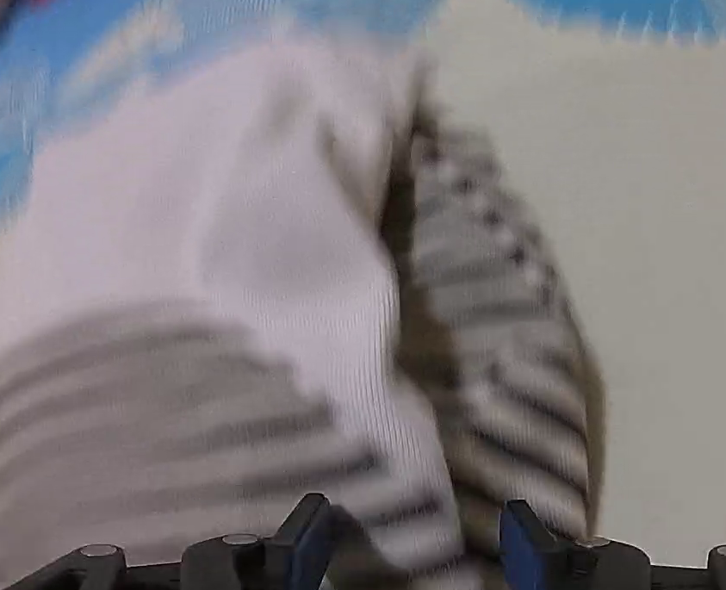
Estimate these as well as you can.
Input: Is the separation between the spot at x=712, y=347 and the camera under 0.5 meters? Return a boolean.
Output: True
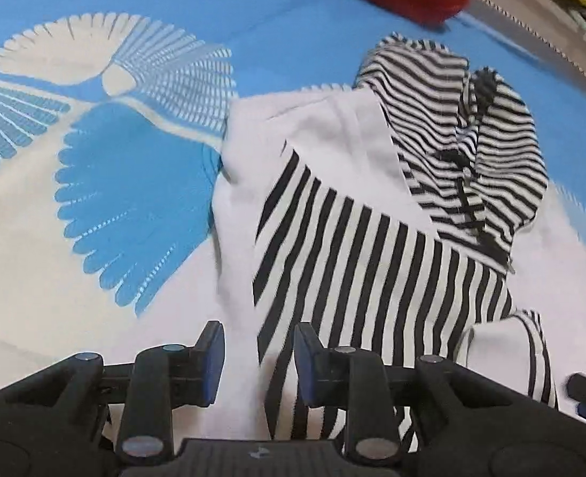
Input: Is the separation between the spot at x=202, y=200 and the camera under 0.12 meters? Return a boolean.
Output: False
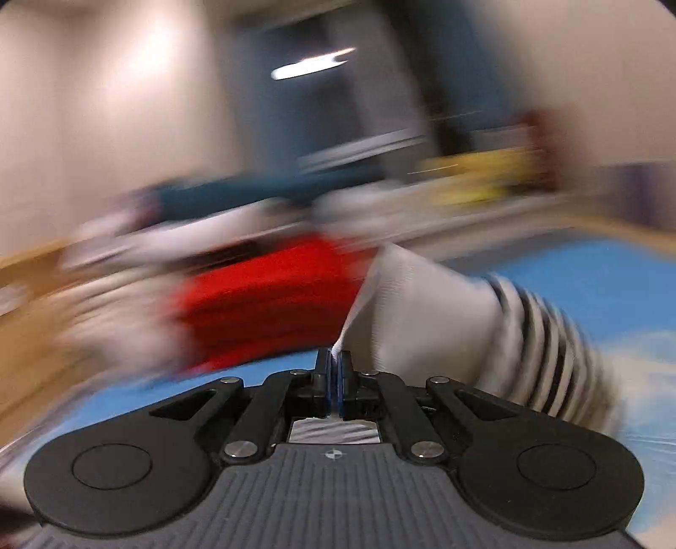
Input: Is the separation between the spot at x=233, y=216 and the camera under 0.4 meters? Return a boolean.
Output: False
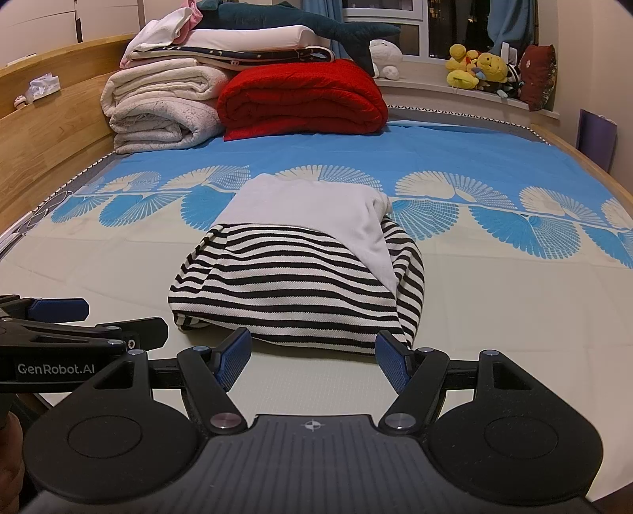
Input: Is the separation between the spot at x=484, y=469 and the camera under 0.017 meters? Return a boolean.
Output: False
